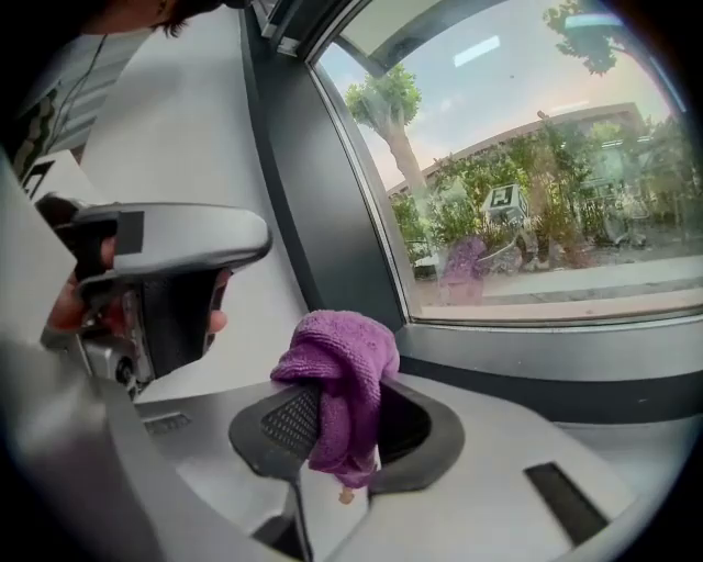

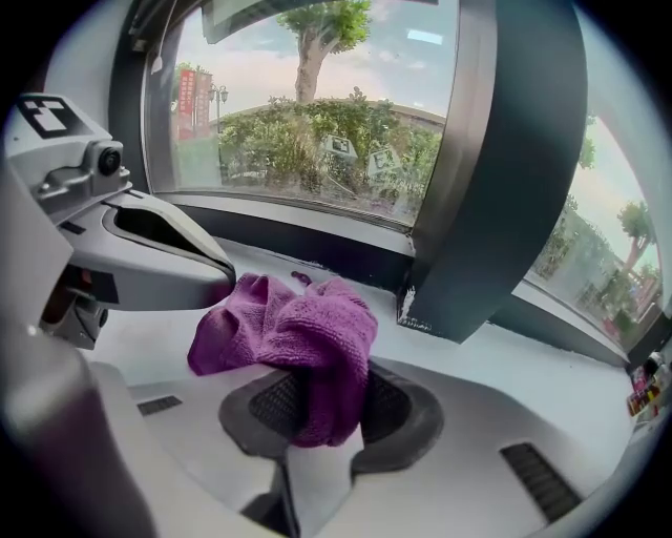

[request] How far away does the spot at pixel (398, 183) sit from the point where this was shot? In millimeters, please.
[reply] 190
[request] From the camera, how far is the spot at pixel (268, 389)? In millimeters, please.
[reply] 56
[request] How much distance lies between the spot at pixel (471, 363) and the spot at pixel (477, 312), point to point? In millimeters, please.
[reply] 57
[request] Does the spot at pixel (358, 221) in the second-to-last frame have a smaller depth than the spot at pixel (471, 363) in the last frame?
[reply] No.
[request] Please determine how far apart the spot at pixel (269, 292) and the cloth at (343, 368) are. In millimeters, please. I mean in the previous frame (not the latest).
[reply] 130
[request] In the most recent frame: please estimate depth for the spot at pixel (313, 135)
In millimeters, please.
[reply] 190
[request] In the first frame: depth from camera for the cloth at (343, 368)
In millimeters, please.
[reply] 79
